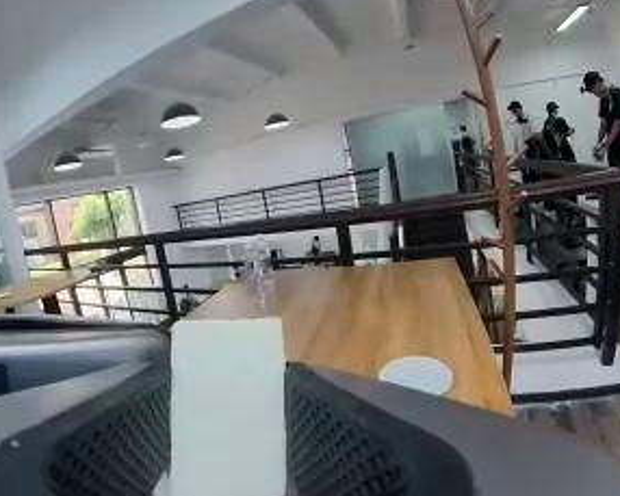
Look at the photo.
Is a white plate visible? yep
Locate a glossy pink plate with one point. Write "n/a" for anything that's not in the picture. n/a
Please tell me the depth of the wooden table seen at <371, 315> as seen from the camera. Tell me briefly. Write "n/a" for anything that's not in the picture. I'd say 1.03m.
